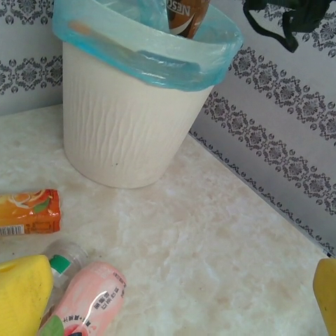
Relative to where the gripper currently aims, the pink bottle at (88, 302) lies 11 centimetres to the left and 20 centimetres down.
Measured left/right from the fingertips, the bin at (126, 133) sits 8 centimetres to the left.
The approach depth from the fingertips to the pink bottle at (88, 302) is about 14 centimetres.
The left/right displacement of the orange-labelled bottle at (12, 215) relative to the tool tip is 22 centimetres to the left.
The axial distance from the jaws to the bin at (126, 133) is 32 centimetres.
In camera coordinates, the orange-labelled bottle at (12, 215) has a depth of 35 centimetres.
